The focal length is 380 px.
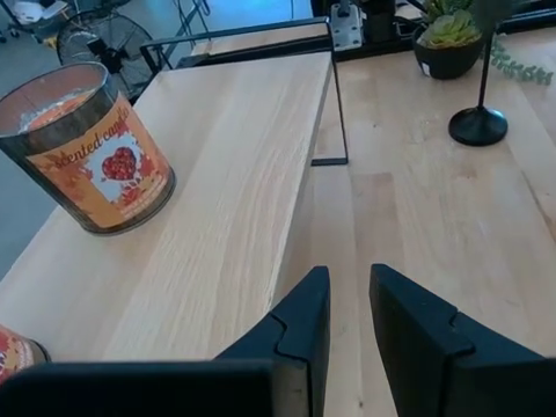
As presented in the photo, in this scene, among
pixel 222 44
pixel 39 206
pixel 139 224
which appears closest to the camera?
pixel 139 224

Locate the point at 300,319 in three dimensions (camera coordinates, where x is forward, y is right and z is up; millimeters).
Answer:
(72, 4, -21)

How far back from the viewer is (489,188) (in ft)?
1.28

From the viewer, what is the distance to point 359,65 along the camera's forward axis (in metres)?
0.62

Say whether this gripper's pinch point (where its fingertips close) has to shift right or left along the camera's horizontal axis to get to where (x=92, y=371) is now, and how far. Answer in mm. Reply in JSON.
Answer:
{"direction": "left", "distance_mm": 38}

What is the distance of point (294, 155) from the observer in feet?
0.92

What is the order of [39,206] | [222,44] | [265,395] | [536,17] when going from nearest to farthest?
[265,395]
[536,17]
[222,44]
[39,206]

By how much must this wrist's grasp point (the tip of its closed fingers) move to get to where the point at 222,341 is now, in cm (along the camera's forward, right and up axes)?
(8.7, -4.8, -4.8)

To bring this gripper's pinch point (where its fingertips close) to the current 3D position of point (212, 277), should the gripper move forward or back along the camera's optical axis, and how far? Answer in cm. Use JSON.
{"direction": "forward", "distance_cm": 11.6}

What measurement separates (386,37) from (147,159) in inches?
20.36

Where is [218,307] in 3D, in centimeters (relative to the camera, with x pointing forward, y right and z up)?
(20.9, -3.2, -5.4)

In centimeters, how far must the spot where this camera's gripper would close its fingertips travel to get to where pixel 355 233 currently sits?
29.9

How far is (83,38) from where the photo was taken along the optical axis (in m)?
2.31

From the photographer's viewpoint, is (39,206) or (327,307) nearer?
(327,307)

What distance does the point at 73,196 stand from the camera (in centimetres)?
24.1

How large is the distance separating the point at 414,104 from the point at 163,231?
408 mm

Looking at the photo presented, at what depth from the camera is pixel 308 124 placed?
0.30m

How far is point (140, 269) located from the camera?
0.24m

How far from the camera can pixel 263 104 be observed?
1.098ft

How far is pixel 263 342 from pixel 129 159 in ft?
0.69

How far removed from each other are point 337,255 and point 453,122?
9.42 inches

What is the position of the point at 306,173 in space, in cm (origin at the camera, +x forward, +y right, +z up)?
(27.2, 2.1, 2.5)

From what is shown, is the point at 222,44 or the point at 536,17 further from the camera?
the point at 222,44

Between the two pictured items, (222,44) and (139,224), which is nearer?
(139,224)

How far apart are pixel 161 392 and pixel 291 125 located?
0.28 m

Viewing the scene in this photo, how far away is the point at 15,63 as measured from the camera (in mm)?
3794

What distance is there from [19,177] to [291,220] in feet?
8.85
